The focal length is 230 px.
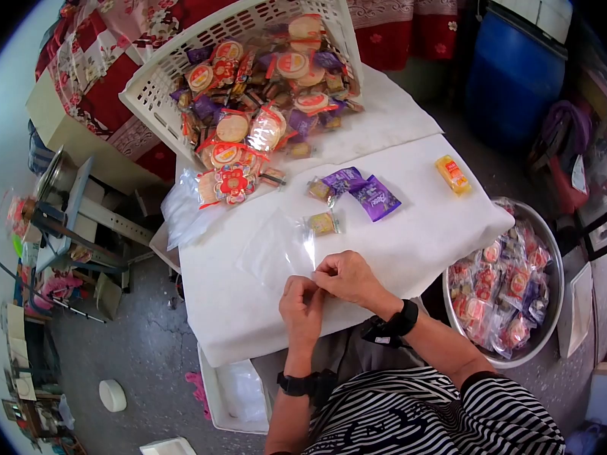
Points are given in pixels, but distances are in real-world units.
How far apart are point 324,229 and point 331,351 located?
0.277 metres

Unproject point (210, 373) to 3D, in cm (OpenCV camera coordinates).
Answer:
(-31.7, 48.8, 63.0)

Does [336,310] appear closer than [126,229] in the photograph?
Yes

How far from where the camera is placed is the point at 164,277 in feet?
3.378

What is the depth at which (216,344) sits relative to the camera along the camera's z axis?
16.08 inches

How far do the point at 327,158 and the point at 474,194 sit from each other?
32.0cm

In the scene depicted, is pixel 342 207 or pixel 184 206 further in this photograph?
pixel 184 206

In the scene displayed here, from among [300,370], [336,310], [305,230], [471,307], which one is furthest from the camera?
[471,307]

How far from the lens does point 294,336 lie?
33.5cm

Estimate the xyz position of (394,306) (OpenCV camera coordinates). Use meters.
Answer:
(0.128, 0.109, 0.298)

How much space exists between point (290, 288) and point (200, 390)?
0.853m

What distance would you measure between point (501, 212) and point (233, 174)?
0.597m

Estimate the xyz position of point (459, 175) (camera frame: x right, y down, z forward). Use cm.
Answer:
(30.0, -10.5, 37.2)

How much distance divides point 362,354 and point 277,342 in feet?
0.637

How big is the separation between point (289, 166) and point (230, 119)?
0.631 feet

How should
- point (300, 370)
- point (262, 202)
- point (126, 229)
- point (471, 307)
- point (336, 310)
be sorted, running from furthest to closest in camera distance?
point (126, 229) → point (471, 307) → point (262, 202) → point (336, 310) → point (300, 370)

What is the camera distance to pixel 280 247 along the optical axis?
17.69 inches

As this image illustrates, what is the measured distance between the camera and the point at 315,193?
1.503 feet

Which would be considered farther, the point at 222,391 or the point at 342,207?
the point at 222,391

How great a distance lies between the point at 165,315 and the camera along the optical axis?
3.123 ft

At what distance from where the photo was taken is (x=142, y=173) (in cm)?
85.5

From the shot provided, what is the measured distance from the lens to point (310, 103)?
0.477m

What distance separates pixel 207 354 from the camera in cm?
41.6
